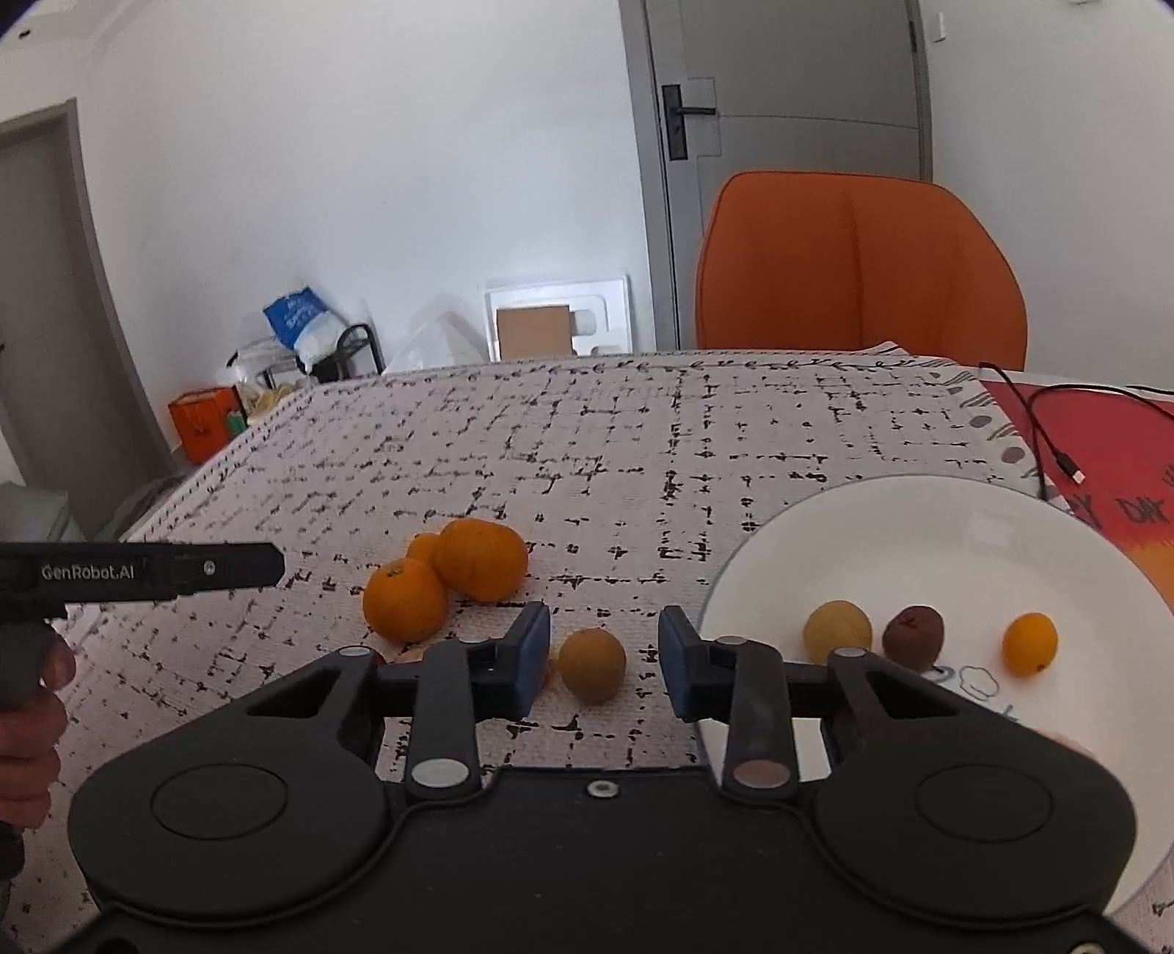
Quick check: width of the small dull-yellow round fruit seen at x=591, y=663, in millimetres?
Approx. 26 millimetres.
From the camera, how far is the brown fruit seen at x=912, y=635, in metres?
Approx. 0.170 metres.
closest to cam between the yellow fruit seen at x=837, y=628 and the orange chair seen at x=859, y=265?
The yellow fruit.
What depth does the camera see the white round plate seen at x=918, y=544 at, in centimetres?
Approx. 21.1 centimetres.
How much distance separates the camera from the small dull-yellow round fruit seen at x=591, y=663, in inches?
Approx. 7.5 inches.
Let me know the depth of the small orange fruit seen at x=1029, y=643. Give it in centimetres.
Approx. 15.3 centimetres.
